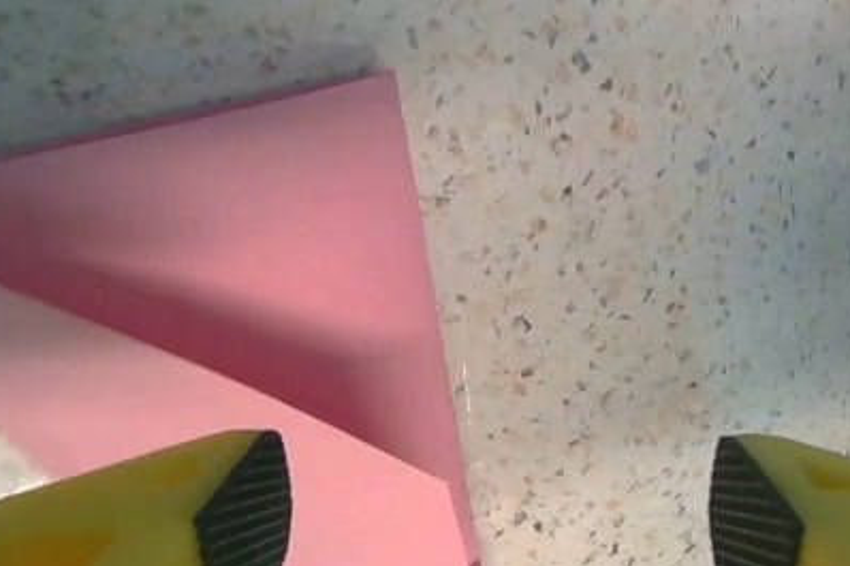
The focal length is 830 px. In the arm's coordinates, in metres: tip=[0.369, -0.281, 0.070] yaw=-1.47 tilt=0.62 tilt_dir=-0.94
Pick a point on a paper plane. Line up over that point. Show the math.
Paper plane: pixel (210, 276)
Spot straight below the gripper: (323, 320)
Offset right in the image ≈ -0.018 m
Offset up in the image ≈ 0.011 m
Image right, in the arm's axes = (cos(yaw), sin(yaw)) = (cos(-1.47), sin(-1.47)) = (0.101, -0.995)
Image up, in the arm's axes = (-sin(yaw), cos(yaw)) = (0.995, 0.101)
Move = offset right × image right + offset up × image up = -0.018 × (0.101, -0.995) + 0.011 × (0.995, 0.101) = (0.009, 0.019) m
Goal = tip + move = (0.369, -0.281) + (0.009, 0.019) = (0.378, -0.262) m
Distance to move = √(0.009² + 0.019²) = 0.021 m
Lined up already (within 0.02 m)? 0.021 ≥ 0.02, so no
